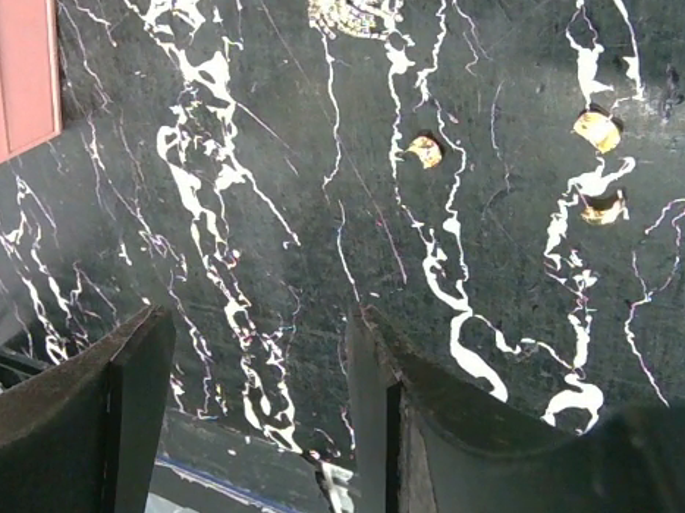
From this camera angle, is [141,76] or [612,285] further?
[141,76]

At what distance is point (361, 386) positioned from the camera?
12.3cm

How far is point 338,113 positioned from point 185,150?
92 mm

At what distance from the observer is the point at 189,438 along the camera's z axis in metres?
0.462

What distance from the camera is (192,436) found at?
0.459 metres

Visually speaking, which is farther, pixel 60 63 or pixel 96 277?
pixel 96 277

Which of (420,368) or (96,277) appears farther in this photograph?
(96,277)

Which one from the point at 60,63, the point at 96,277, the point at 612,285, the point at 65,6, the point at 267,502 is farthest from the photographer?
the point at 267,502

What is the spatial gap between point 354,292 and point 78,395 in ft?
0.735

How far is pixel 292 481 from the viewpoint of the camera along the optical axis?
42.4 cm

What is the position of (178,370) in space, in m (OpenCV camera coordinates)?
(-0.111, 0.077, 0.422)

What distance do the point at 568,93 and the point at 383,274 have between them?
0.114 m

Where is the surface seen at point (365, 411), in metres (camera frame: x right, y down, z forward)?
(0.004, 0.028, 0.117)

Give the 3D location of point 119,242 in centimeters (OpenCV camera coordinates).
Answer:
(-13.7, -0.9, 37.9)

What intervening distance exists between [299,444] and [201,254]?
0.452 ft

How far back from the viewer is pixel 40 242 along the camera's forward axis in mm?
425

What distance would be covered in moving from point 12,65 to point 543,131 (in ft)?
0.804

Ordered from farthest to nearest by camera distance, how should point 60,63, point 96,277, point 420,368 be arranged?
point 96,277 > point 60,63 > point 420,368

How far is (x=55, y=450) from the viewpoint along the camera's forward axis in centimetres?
7.2

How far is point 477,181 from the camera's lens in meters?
0.246

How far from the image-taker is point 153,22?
280 millimetres

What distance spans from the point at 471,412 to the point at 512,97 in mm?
165

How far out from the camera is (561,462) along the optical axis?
4.4cm
